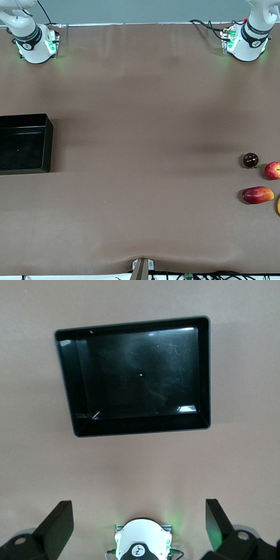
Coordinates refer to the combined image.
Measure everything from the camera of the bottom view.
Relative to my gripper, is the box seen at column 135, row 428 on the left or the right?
left
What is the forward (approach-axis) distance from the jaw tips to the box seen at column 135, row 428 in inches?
15.3 inches
